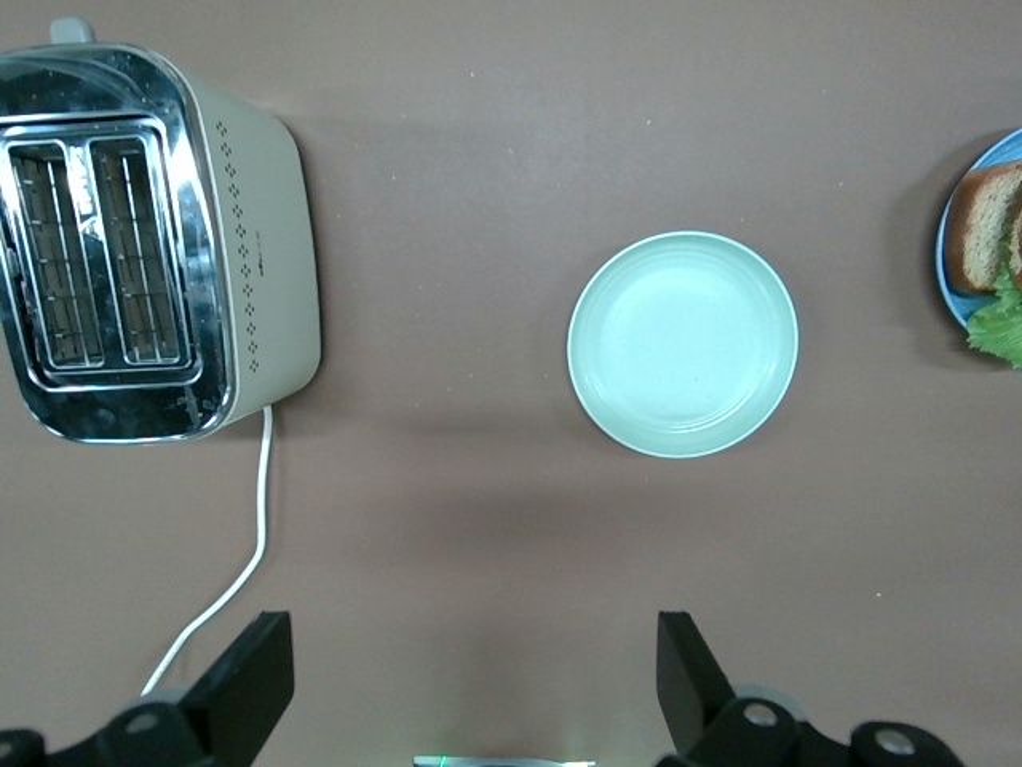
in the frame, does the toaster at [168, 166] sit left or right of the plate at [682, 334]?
left
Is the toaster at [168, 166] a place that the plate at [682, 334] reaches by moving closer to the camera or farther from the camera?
closer
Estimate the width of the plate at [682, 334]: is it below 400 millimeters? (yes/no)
Yes
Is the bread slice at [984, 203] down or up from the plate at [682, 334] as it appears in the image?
up
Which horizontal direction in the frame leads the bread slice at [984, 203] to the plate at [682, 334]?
left
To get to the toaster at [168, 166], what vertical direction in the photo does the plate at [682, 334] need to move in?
up
